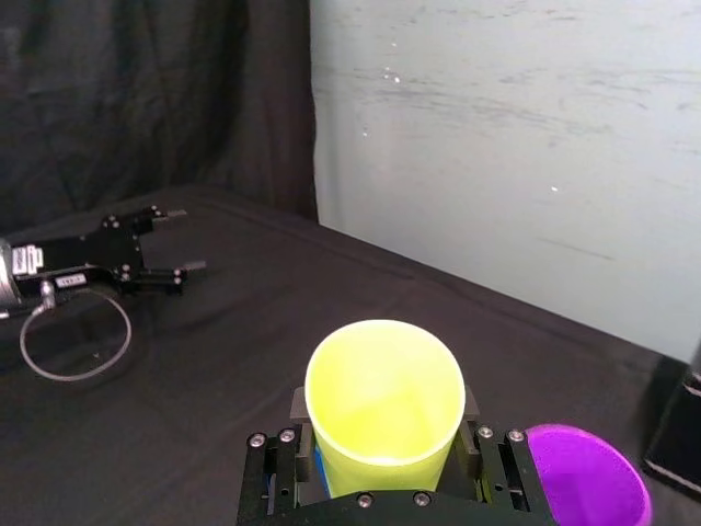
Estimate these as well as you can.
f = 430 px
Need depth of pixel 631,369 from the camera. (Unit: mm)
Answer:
390 mm.
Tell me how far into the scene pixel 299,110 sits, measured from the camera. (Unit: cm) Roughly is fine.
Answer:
85 cm.
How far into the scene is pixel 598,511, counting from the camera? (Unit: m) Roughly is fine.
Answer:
0.24 m, roughly.
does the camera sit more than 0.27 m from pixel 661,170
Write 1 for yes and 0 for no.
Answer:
1
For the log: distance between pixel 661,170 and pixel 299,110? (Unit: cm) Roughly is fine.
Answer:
62 cm
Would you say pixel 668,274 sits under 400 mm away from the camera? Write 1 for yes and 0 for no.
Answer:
0
